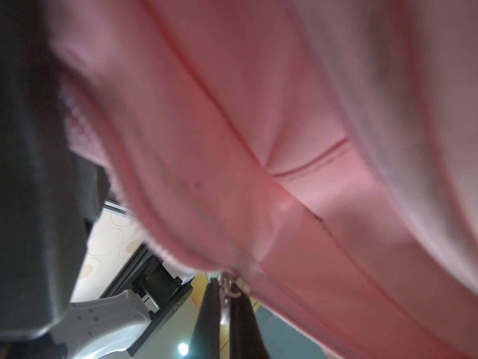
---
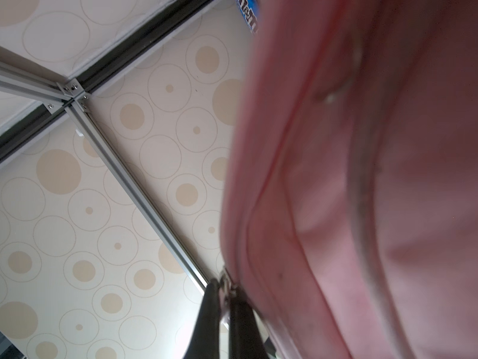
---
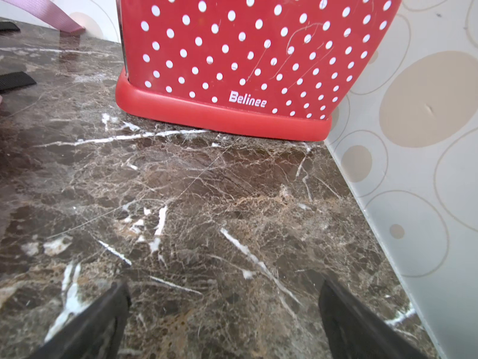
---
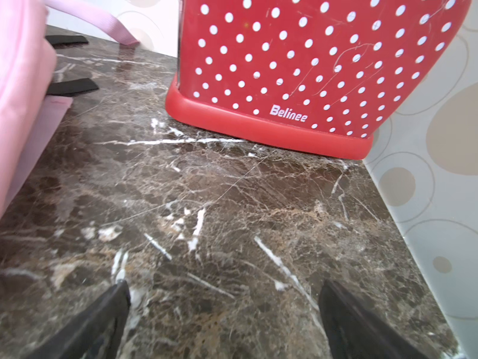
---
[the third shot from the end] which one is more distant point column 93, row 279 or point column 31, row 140 point column 93, row 279
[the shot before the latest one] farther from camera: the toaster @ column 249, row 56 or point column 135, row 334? toaster @ column 249, row 56
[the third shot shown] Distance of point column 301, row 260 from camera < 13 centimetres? nope
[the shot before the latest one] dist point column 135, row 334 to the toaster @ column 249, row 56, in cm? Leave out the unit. 22.3
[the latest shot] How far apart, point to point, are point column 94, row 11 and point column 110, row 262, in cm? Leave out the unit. 30.5
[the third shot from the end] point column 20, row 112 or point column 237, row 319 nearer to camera point column 237, row 319
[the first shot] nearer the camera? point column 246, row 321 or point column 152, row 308 point column 246, row 321
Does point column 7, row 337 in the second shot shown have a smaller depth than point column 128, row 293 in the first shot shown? nope
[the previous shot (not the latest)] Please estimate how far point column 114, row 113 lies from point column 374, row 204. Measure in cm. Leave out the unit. 38.0
